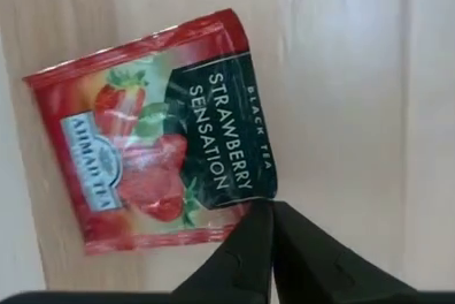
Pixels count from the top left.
Planning a pinch grasp on the strawberry tea sachet @ x=149, y=105: how wide is it?
Answer: Roughly 6.7 centimeters
Depth to the strawberry tea sachet @ x=149, y=105, please.
Answer: Roughly 11.1 centimeters
